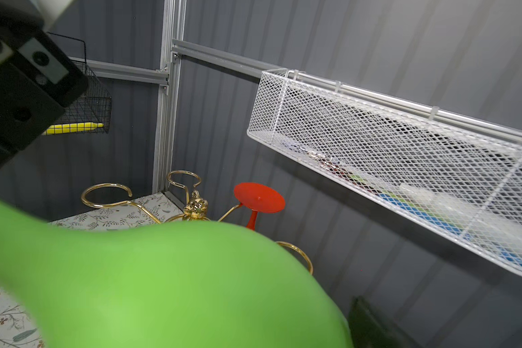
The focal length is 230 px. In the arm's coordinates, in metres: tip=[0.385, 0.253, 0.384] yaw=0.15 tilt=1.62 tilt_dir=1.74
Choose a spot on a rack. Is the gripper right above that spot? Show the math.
Rack: at (509, 224)
Where the gripper would land: (237, 308)
Offset right in the image ≈ 0.286 m
Offset up in the image ≈ 0.130 m
Image right, in the arm's axes = (cos(yaw), sin(yaw)) = (cos(0.15), sin(0.15)) = (0.989, 0.149)
Image up, in the arm's axes = (-sin(yaw), cos(yaw)) = (-0.149, 0.989)
Move = offset right × image right + offset up × image up = 0.286 × (0.989, 0.149) + 0.130 × (-0.149, 0.989) = (0.263, 0.171) m
New position = tip + move = (0.385, 0.253) + (0.263, 0.171) = (0.648, 0.424) m
Distance to move = √(0.263² + 0.171²) = 0.314 m
Lined up (within 0.02 m)? 0.314 ≥ 0.02, so no
